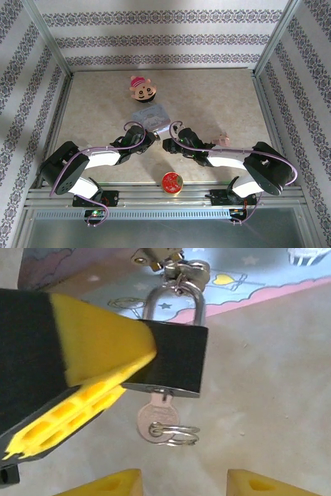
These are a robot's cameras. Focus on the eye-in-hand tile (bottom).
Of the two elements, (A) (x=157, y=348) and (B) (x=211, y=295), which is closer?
(A) (x=157, y=348)

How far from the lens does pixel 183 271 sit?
0.131 metres

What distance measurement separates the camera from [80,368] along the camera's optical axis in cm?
10.4

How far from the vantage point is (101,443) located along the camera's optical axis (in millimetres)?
214

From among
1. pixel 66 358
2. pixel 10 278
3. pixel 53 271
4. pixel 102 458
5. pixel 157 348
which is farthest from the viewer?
pixel 10 278

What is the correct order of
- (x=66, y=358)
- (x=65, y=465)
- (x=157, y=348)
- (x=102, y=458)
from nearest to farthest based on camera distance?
(x=66, y=358) → (x=157, y=348) → (x=102, y=458) → (x=65, y=465)

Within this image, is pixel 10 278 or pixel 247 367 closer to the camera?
pixel 247 367

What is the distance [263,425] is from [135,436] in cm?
8.0

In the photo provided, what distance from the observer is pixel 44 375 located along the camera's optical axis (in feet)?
0.332

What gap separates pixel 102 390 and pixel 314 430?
88mm

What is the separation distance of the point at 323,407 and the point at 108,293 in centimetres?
10.8

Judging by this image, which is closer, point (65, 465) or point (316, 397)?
point (316, 397)

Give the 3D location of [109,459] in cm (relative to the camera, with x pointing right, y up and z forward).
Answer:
(-3.4, -5.4, 20.6)

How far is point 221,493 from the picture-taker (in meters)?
0.155

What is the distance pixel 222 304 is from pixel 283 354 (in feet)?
0.135

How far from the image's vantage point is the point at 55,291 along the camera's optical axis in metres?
0.154

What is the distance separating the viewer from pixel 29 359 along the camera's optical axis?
10.2cm

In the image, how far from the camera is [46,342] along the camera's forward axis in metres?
0.104

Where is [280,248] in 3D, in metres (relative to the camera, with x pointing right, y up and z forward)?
(0.044, 0.047, 0.120)

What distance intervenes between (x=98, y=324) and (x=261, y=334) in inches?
3.32

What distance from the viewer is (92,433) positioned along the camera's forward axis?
0.222m

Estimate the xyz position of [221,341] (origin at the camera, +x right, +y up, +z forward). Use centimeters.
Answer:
(3.0, 1.6, 17.4)

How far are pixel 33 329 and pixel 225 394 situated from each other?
0.319ft
